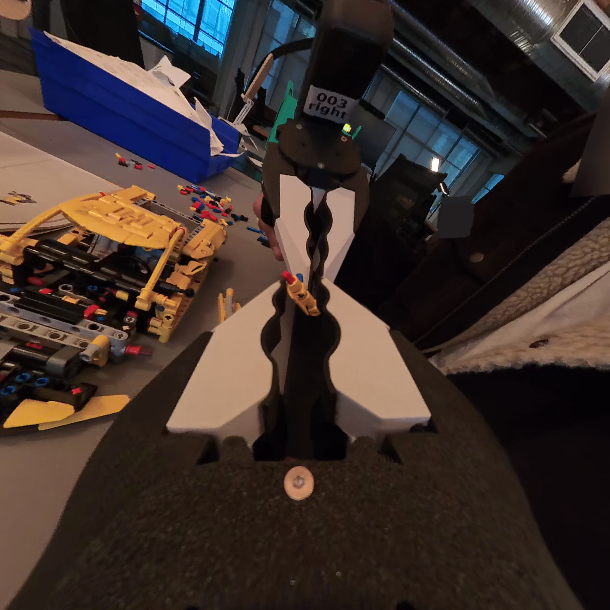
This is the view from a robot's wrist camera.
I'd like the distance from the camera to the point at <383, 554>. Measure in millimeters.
41
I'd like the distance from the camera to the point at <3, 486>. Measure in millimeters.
116
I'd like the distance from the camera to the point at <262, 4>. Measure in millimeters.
4753
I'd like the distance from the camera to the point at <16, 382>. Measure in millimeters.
127
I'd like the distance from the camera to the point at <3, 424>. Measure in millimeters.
118
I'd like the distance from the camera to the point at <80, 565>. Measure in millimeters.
40
